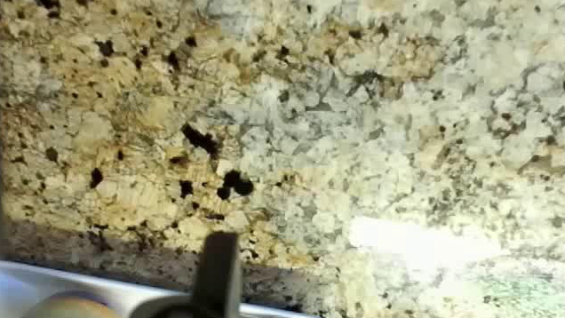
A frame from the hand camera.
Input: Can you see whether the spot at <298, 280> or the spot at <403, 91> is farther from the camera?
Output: the spot at <298, 280>
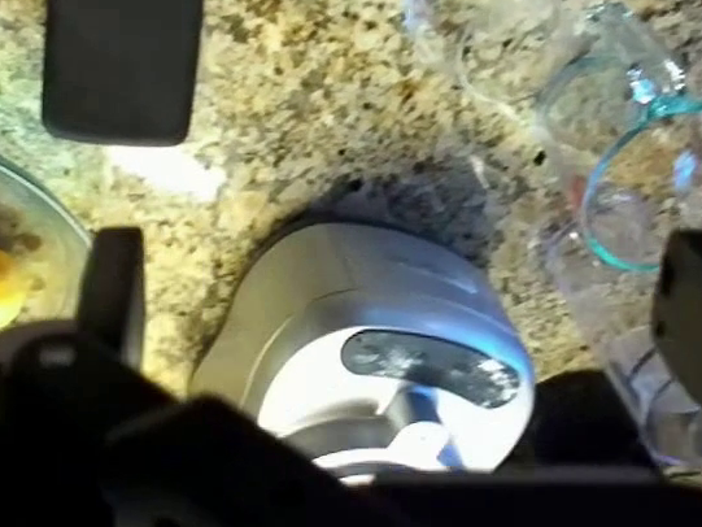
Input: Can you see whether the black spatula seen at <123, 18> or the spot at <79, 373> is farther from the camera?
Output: the black spatula seen at <123, 18>
